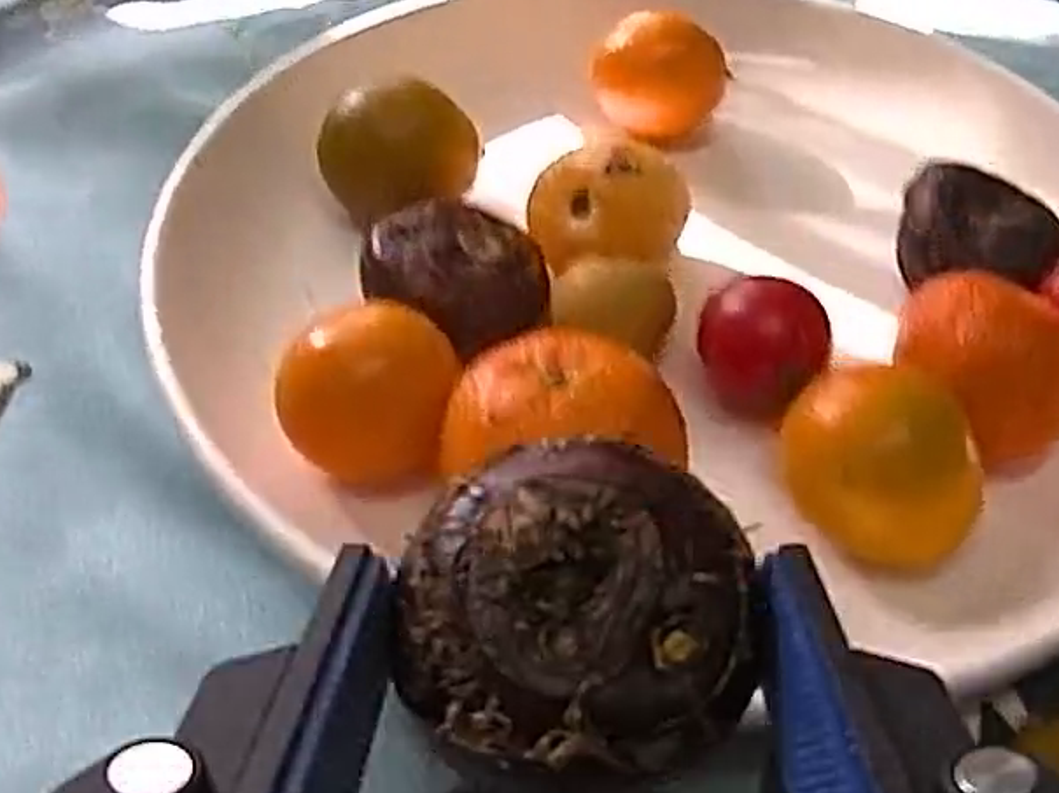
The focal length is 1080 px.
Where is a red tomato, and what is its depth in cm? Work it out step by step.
Location: (758, 333)
Edges: (713, 387), (810, 290)
Span in pixels = √((810 − 713)² + (387 − 290)²) = 137 px
Actual span ≈ 2.9 cm
Depth = focal length × actual span ÷ span in pixels = 1080 × 2.9 ÷ 137 = 22.9 cm
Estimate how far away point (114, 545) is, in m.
0.206
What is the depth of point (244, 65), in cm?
33.7
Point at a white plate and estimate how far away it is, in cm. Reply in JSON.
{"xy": [835, 104], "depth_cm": 33.2}
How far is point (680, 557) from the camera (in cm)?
11.3
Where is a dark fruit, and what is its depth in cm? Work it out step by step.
Location: (573, 594)
Edges: (398, 622), (751, 622)
Span in pixels = 751 − 398 = 353 px
Actual span ≈ 3.8 cm
Depth = focal length × actual span ÷ span in pixels = 1080 × 3.8 ÷ 353 = 11.6 cm
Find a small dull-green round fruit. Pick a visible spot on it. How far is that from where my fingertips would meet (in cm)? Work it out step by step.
Where the fingertips would meet: pixel (567, 575), depth ≈ 13.1 cm
Small dull-green round fruit: pixel (398, 144), depth ≈ 26.2 cm
Ahead = object depth − fingertip depth = 26.2 − 13.1 = 13.1 cm
Right of the fingertips ≈ -4.2 cm
Down from the fingertips ≈ -7.2 cm
Straight-line distance = √(ahead² + right² + down²) = √(13.1² + (-4.2)² + (-7.2)²) = 15.5 cm
